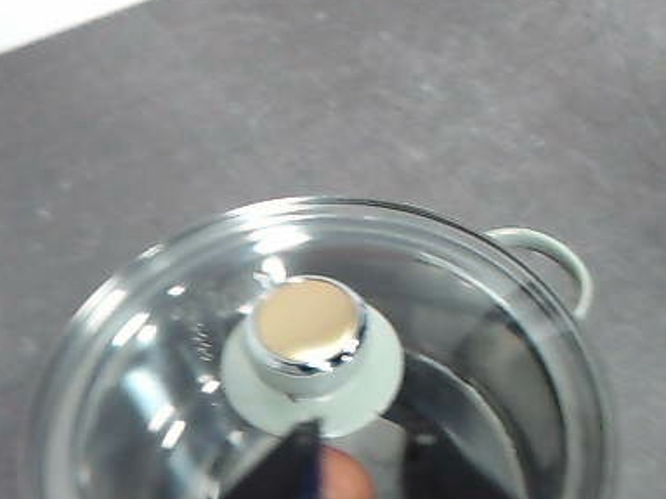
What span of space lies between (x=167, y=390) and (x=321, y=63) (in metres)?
0.400

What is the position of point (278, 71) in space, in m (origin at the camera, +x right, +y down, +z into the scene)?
(-0.047, -0.155, 0.696)

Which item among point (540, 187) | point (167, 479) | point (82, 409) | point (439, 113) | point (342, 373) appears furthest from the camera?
point (439, 113)

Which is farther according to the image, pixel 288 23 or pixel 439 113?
pixel 288 23

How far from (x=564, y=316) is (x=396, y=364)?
0.094 metres

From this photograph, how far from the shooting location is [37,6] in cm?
71.0

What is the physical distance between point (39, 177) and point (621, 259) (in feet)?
1.444

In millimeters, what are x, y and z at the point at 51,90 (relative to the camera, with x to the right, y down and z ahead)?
(-241, -136, 694)

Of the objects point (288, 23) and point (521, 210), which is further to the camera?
point (288, 23)

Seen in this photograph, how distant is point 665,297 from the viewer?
511mm

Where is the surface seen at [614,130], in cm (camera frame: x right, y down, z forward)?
(22.3, -9.4, 62.0)

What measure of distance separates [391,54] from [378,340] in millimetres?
457

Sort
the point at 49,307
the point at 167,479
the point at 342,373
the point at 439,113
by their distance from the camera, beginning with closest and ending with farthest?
1. the point at 342,373
2. the point at 167,479
3. the point at 49,307
4. the point at 439,113

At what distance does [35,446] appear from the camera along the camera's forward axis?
32.3 cm

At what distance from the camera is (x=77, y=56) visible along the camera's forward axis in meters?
0.724

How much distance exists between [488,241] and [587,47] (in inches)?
15.46

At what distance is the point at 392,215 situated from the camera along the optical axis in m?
0.391

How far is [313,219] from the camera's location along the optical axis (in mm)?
398

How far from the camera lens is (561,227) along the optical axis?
0.557m

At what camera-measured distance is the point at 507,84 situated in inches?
26.29

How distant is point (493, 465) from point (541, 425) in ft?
0.153

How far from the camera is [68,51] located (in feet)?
2.399
